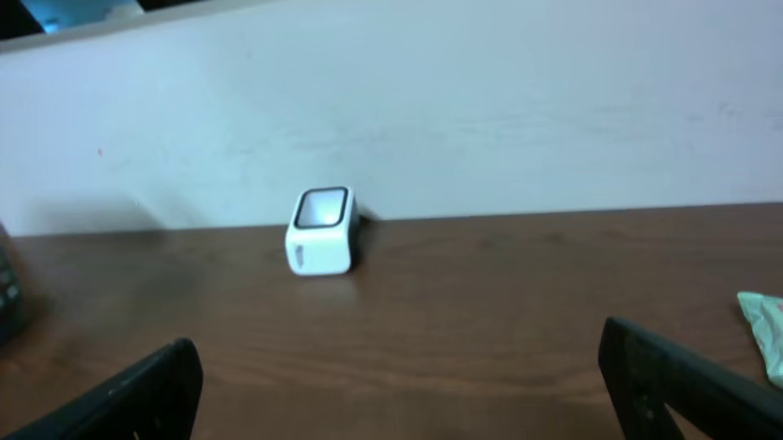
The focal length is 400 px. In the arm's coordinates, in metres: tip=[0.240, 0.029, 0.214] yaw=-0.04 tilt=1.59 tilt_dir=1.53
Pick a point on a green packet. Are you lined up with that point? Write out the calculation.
Green packet: at (762, 307)
Going straight down, the gripper lands: below the image
Offset right in the image ~ 0.305 m
Offset up in the image ~ 0.212 m
Image right, in the arm's axes = (cos(yaw), sin(yaw)) = (cos(-0.04), sin(-0.04)) = (0.999, -0.040)
Image up, in the arm's axes = (-sin(yaw), cos(yaw)) = (0.040, 0.999)
Move = offset right * image right + offset up * image up = 0.305 * (0.999, -0.040) + 0.212 * (0.040, 0.999) = (0.313, 0.200) m
Goal = tip + move = (0.240, 0.029) + (0.313, 0.200) = (0.553, 0.229) m
Distance to move = sqrt(0.313**2 + 0.200**2) = 0.371 m
Lined up (within 0.02 m)? 0.371 >= 0.02, so no
